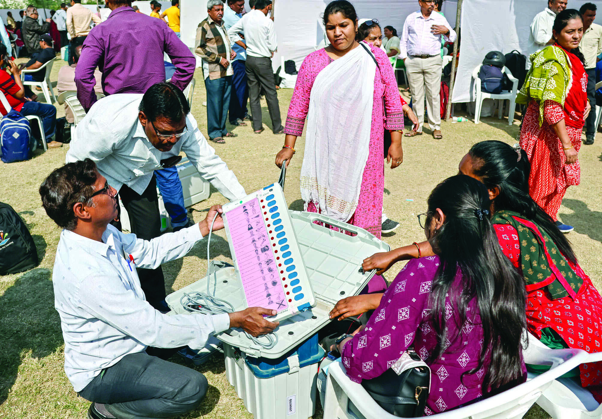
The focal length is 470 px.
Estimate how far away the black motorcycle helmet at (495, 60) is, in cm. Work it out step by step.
Edge pixels: (482, 60), (506, 60)
Real size: about 35.8 cm
Size in the image = 506 - 482 = 24 px
Distance = focal length * real size / size in the image = 470 * 35.8 / 24 = 701.1 cm
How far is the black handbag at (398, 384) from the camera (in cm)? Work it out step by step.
Edge pixels: (377, 402), (428, 367)
Real size: about 20.8 cm
Size in the image = sqrt((428 - 377)^2 + (402 - 367)^2) = 62 px
Distance = focal length * real size / size in the image = 470 * 20.8 / 62 = 157.7 cm
